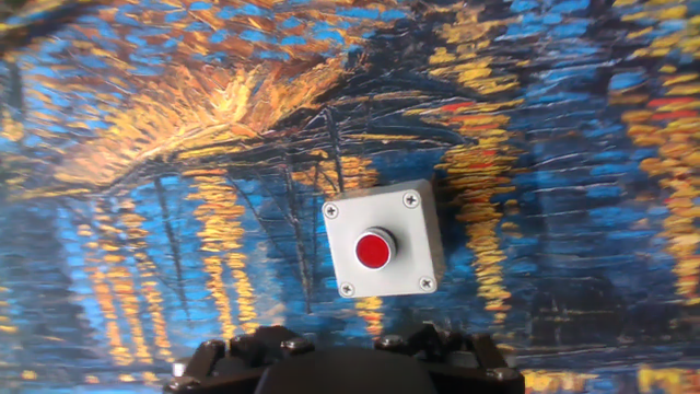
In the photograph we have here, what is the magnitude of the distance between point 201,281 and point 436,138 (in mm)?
189

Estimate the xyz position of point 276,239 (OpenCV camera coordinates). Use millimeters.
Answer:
(-51, 31, 327)

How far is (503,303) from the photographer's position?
0.29 metres

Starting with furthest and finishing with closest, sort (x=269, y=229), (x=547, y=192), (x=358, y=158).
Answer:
(x=269, y=229) → (x=358, y=158) → (x=547, y=192)

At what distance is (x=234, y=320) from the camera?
1.127ft

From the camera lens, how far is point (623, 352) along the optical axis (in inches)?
11.22

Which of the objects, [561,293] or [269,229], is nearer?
[561,293]

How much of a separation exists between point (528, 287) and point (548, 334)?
0.03 metres

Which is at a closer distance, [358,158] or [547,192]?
[547,192]

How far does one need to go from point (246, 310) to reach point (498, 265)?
0.558ft

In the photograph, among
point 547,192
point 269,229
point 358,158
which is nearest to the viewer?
point 547,192

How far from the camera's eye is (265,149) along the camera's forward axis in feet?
1.05

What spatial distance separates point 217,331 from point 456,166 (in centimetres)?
20.1

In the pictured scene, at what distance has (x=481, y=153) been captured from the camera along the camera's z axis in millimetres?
285

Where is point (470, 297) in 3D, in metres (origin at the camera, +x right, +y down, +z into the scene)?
(0.071, 0.063, 0.298)

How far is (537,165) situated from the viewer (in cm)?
28.0

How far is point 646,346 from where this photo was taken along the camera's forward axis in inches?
11.10

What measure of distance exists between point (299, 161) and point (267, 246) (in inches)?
2.45

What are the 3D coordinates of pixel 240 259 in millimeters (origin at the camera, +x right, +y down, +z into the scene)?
(-77, 46, 336)

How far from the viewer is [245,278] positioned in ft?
1.10

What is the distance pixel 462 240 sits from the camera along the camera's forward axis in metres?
0.29

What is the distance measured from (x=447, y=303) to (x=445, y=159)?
0.09 m
